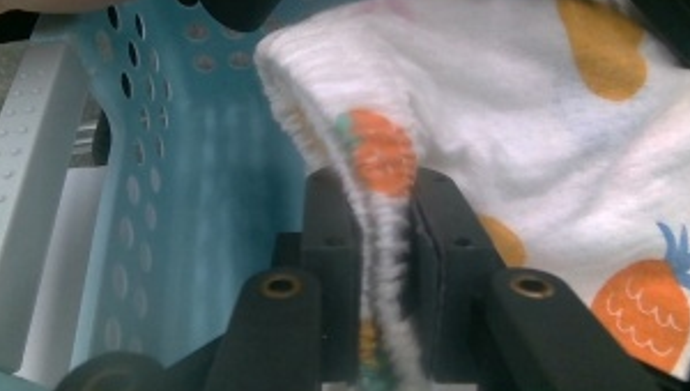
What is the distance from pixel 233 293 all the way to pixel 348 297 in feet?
0.348

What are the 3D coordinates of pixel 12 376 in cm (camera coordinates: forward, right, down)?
(8.8, -5.9, 3.2)

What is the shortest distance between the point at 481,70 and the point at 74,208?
0.536ft

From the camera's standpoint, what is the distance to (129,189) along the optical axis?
0.498 feet

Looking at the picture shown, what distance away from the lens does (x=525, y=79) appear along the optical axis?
0.390 ft

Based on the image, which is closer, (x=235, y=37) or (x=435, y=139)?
(x=435, y=139)

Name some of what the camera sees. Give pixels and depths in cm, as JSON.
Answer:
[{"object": "white cloth", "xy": [534, 118], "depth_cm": 12.0}]

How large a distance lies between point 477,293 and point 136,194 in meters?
0.119

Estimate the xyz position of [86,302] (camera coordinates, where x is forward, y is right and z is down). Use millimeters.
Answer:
(123, -64, 27)

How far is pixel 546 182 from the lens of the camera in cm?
11.9

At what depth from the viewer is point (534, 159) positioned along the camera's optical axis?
11.9 centimetres

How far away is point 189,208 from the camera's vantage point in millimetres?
191

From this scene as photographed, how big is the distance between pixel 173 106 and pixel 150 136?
0.109 ft

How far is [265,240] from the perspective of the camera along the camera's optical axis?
7.30 inches

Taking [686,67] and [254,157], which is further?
[254,157]

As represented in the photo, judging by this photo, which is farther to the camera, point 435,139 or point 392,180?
point 435,139

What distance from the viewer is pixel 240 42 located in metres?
0.200

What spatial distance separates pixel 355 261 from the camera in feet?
0.256
